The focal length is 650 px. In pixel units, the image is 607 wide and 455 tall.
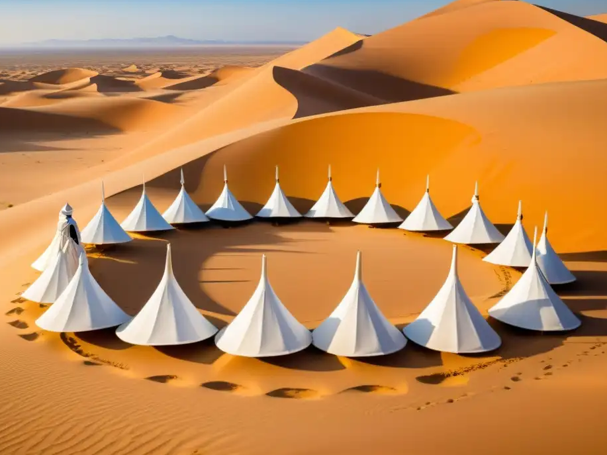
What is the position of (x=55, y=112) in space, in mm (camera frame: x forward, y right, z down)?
(60352, -23074, -10707)

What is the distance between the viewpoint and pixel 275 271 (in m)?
18.6

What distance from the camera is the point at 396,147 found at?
93.9 feet

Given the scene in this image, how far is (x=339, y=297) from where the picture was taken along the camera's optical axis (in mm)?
16623

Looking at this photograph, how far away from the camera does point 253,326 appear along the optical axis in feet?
41.3

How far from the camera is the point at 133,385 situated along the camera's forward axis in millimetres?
11368

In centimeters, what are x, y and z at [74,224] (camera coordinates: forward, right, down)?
(1564, -552, -6)

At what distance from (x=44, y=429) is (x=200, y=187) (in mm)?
18338

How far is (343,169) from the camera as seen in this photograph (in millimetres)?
28317

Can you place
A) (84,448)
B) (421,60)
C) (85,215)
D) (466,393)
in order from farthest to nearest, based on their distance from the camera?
(421,60), (85,215), (466,393), (84,448)

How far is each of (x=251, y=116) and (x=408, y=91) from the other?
19618 mm

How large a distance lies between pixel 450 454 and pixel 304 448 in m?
1.94

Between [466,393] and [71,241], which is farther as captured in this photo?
[71,241]

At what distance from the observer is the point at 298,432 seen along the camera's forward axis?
31.0 ft

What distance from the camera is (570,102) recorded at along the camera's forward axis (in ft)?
89.3

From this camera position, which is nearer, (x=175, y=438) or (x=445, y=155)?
(x=175, y=438)

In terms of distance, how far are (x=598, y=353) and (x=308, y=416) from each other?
634 cm

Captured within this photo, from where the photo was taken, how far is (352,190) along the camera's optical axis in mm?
27376

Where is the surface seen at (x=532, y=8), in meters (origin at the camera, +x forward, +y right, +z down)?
(61.00, 21.34, -20.42)

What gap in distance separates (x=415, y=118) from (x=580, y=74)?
21.5 m

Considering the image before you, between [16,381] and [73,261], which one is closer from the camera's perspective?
[16,381]

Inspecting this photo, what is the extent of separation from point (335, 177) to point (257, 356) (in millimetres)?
16506

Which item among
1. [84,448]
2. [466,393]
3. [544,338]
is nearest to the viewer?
[84,448]
